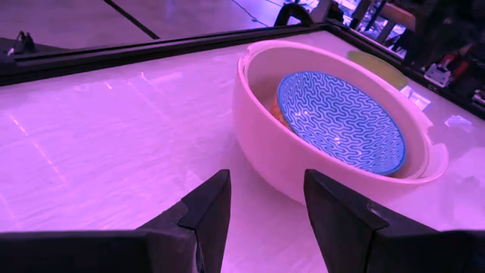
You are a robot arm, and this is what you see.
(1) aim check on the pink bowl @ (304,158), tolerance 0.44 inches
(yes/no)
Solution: no
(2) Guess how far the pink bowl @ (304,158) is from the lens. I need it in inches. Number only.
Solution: 6.0
